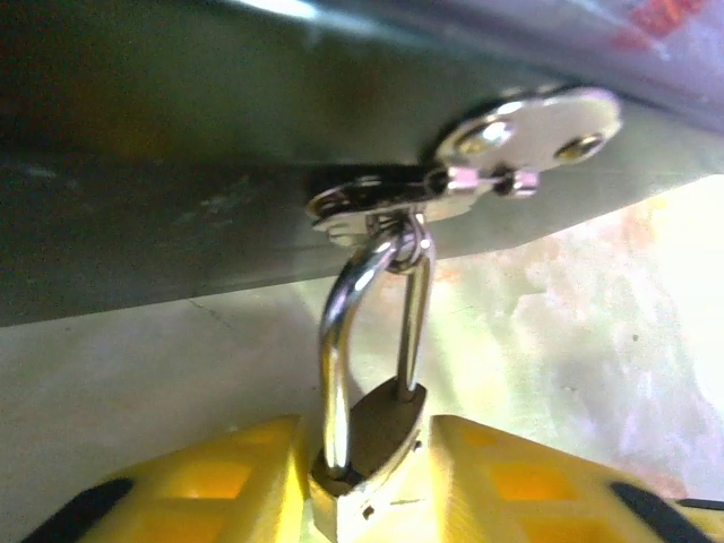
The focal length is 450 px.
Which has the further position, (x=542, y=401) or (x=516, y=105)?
(x=542, y=401)

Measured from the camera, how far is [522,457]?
72 millimetres

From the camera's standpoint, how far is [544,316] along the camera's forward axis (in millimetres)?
170

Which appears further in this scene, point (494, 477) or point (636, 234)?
point (636, 234)

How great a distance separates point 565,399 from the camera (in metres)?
0.163

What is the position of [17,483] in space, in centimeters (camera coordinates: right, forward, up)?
(-5.7, 7.3, -3.5)

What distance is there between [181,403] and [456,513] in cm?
5.6

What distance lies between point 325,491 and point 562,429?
0.367ft

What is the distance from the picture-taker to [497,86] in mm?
43

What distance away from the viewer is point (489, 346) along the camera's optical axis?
0.147 meters

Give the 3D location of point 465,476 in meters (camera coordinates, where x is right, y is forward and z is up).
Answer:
(0.016, 0.067, -0.031)

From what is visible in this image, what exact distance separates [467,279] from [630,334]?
109mm

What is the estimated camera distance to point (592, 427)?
16.8cm

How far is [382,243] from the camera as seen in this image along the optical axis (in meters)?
0.064

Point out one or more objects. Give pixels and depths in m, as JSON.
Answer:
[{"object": "hasp", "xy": [386, 201], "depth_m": 0.059}]

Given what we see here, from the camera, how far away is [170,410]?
8.8cm

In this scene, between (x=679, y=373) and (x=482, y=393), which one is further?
(x=679, y=373)

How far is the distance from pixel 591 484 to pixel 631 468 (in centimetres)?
14.4
